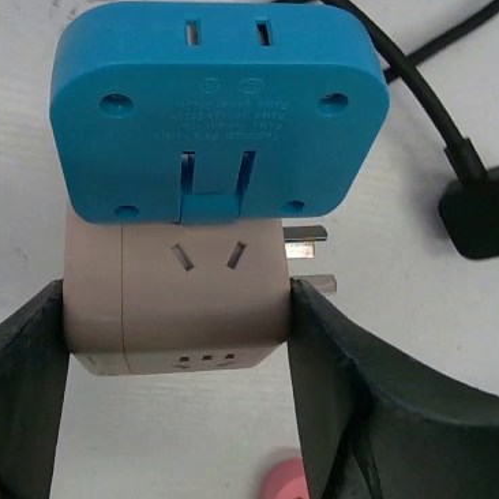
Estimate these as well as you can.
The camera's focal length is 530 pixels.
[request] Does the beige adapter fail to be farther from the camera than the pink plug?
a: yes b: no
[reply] a
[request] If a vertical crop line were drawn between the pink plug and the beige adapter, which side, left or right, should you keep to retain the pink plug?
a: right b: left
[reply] a
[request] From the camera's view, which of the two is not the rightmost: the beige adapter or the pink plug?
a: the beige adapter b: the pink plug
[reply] a
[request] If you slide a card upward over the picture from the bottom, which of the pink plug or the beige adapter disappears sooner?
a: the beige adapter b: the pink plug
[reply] b
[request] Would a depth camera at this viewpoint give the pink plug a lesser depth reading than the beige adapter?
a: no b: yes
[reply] a
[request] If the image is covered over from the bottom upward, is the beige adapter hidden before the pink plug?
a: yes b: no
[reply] b
